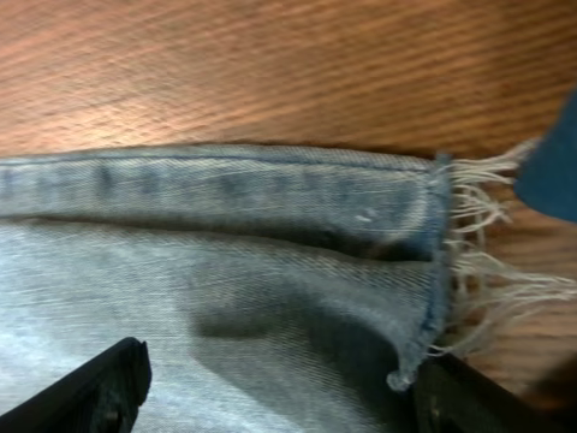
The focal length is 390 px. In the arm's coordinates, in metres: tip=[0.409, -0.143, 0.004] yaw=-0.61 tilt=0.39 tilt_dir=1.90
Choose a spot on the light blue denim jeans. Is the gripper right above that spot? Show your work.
Light blue denim jeans: pixel (247, 254)
Spot straight below the gripper: (293, 333)
Error right in the image ~ -0.014 m
Error up in the image ~ 0.021 m
Image right, in the arm's axes = (cos(yaw), sin(yaw)) = (cos(-0.61), sin(-0.61)) = (0.820, -0.573)
Image up, in the arm's axes = (-sin(yaw), cos(yaw)) = (0.573, 0.820)
Move = error right * image right + error up * image up = -0.014 * (0.820, -0.573) + 0.021 * (0.573, 0.820) = (0.001, 0.025) m
Target = tip + move = (0.409, -0.143) + (0.001, 0.025) = (0.410, -0.118) m
Distance to move = sqrt(0.001**2 + 0.025**2) = 0.025 m
Lined up (within 0.02 m)? 0.025 >= 0.02, so no
